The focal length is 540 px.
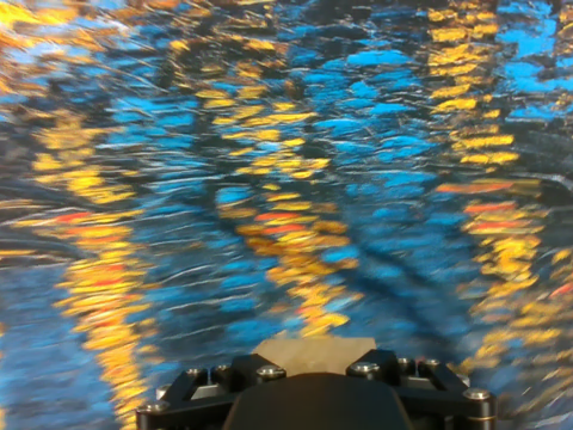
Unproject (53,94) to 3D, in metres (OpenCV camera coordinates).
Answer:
(-0.162, -0.083, 0.389)

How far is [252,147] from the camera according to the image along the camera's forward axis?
0.371 m

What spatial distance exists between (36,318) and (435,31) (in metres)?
0.339

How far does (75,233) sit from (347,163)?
0.197 meters

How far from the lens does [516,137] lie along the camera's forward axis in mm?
346

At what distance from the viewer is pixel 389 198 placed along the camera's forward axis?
1.173 ft

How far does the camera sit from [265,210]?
368 millimetres

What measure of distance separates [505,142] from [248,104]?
17.3 cm

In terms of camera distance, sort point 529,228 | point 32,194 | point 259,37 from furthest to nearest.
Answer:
point 32,194
point 259,37
point 529,228

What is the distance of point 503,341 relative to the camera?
1.143 ft

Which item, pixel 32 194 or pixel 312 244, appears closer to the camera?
pixel 312 244

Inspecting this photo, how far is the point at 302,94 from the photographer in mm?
365

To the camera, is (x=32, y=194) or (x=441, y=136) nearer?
(x=441, y=136)

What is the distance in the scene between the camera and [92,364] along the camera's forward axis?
0.389 meters

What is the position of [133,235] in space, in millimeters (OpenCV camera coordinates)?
(-107, 15, 384)

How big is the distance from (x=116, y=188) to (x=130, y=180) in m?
0.012

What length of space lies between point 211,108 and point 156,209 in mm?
80

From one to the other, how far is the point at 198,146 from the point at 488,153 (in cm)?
19.5

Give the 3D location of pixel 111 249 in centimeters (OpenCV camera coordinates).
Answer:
(-12.2, 2.4, 38.6)

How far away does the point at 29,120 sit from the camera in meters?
0.391

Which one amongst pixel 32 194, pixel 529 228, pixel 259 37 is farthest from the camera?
pixel 32 194

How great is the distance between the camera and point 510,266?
34.7 centimetres

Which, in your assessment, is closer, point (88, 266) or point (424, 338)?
point (424, 338)
